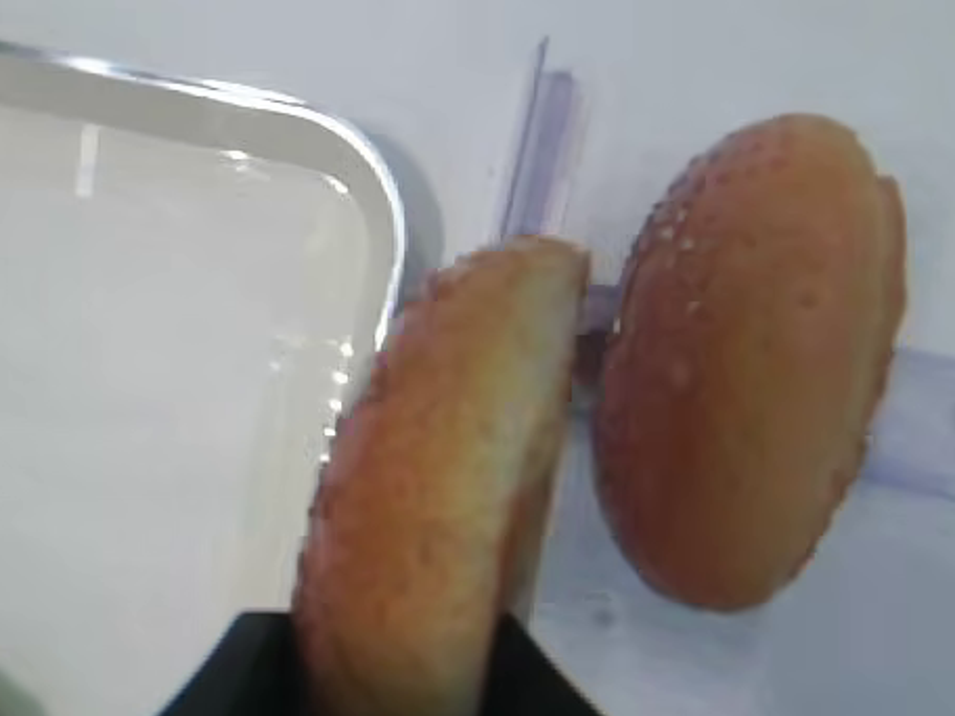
1. Tell me how long the orange speckled bun located at (763, 283) is, end to end. (in millimetres)
Along its longest axis, the orange speckled bun located at (763, 283) measures 86 mm.
2. Is the orange speckled bun located at (763, 283) more than 100 mm wide, edge to edge? Write 1 for yes and 0 for no.
0
3. I want to know how far the orange speckled bun located at (763, 283) is from the camera. (in millimetres)
From where the picture was taken, the orange speckled bun located at (763, 283) is about 160 mm away.
